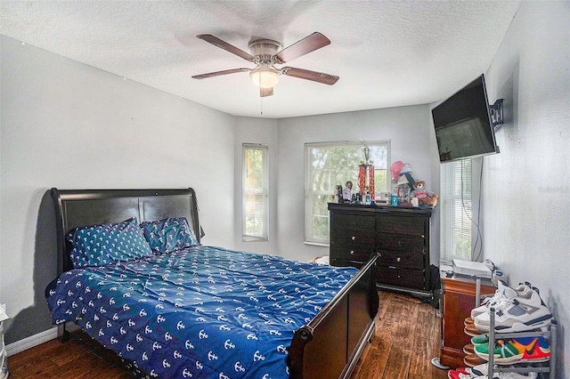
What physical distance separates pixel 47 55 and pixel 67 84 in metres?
0.26

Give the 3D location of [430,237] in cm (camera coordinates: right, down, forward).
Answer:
(200, 65, 411)

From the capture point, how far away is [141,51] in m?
2.62

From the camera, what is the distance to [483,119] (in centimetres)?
204

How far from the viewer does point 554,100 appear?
1.40 metres

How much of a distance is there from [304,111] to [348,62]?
1951mm

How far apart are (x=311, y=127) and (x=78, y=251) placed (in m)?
3.63

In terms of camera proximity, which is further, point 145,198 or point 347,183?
point 347,183

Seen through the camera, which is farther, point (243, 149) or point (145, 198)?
point (243, 149)

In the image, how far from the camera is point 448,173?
13.0ft

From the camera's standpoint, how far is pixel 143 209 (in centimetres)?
341

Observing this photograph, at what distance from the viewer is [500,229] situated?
94.0 inches

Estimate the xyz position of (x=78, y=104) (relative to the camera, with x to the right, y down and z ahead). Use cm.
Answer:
(-199, -82, 290)

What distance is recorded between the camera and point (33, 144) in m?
2.57

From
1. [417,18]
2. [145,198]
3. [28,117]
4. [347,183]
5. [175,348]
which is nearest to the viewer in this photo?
[175,348]

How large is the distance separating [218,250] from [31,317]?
1.72m

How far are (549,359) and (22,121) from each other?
3827 millimetres

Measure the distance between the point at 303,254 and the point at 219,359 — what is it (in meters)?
3.72

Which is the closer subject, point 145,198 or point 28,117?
point 28,117

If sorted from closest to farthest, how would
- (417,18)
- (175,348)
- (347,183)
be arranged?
(175,348)
(417,18)
(347,183)

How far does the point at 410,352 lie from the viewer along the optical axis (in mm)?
2531

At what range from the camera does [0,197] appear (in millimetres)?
2379

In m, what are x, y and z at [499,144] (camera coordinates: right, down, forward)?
(1.76, -0.37, 2.46)
